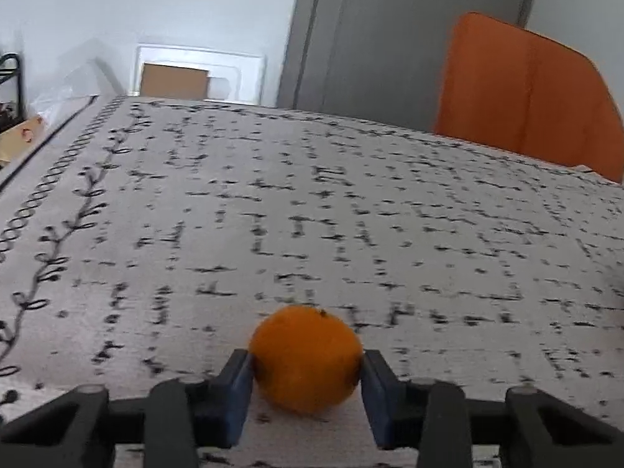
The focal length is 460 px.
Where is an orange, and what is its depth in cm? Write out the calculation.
Location: (308, 356)
Edges: (281, 407), (328, 313)
Size in the image = sqrt((328 - 281)^2 + (407 - 313)^2) = 105 px
True size: about 3.7 cm
Depth = focal length * true size / size in the image = 460 * 3.7 / 105 = 16.2 cm
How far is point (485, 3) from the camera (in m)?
1.495
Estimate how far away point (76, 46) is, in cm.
143.2
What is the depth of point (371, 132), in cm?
45.6
